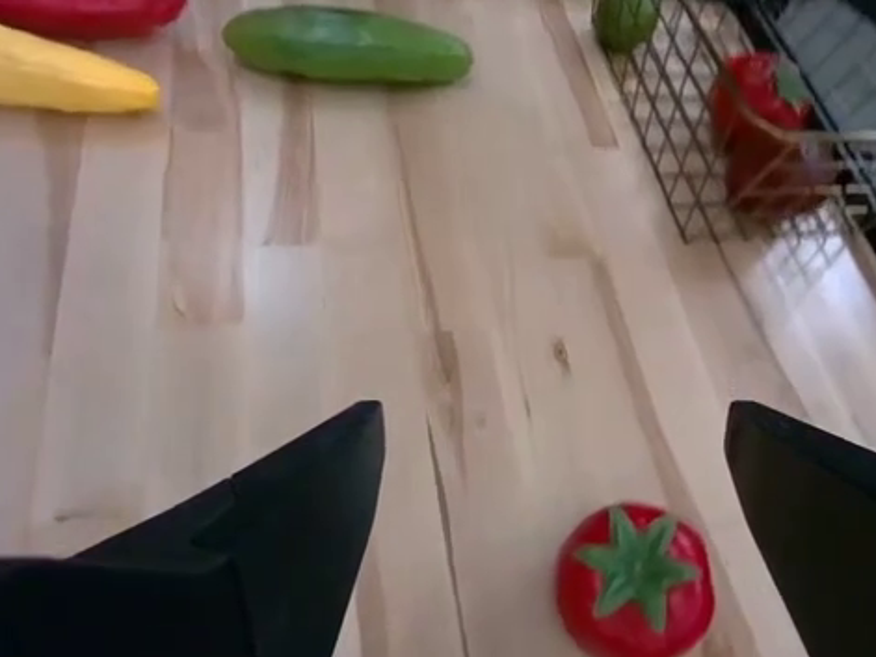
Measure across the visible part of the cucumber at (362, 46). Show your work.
Real size ≈ 16.5 cm
Endpoints: (222, 34), (472, 57)
Size in the image = √((472 - 222)² + (57 - 34)²) = 251 px
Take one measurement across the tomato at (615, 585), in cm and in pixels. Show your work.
Real size ≈ 6.2 cm
Endpoints: (557, 585), (711, 585)
Size in the image = 711 - 557 = 154 px
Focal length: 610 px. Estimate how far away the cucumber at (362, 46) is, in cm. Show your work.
Distance = focal length · real size / size in the image = 610 · 16.5 / 251 = 40.1 cm
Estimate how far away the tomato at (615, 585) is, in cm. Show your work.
Distance = focal length · real size / size in the image = 610 · 6.2 / 154 = 24.6 cm
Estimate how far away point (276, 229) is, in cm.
35.3
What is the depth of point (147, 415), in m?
0.287
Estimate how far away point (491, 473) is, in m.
0.311
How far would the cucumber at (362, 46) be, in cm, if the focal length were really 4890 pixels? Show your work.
Distance = focal length · real size / size in the image = 4890 · 16.5 / 251 = 321.5 cm
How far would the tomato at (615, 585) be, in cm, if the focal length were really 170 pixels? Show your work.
Distance = focal length · real size / size in the image = 170 · 6.2 / 154 = 6.8 cm
